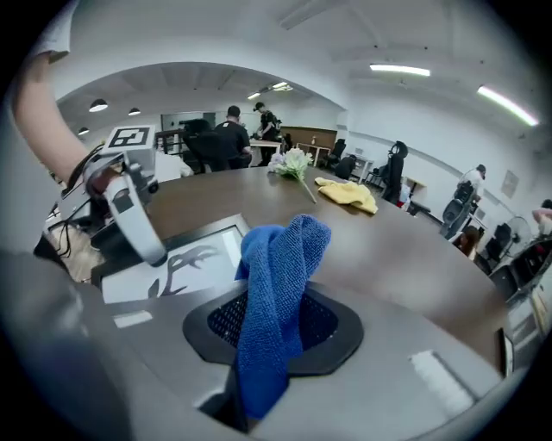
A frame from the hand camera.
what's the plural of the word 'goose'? the plural of 'goose' is 'geese'.
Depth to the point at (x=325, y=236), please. 9.4 cm
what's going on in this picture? a gripper's wide-angle camera shows a blue cloth held up close over a brown table with a yellow cloth, a flower and a framed picture on it, while people sit and stand around the big white room behind.
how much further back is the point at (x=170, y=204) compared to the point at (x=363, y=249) 5.6 cm
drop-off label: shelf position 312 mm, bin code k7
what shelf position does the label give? the label gives a shelf position of 312 mm.
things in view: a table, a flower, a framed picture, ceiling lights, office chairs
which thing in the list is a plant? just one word flower
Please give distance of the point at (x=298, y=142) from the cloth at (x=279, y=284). 594.3 cm
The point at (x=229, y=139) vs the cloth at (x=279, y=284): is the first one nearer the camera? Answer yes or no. no
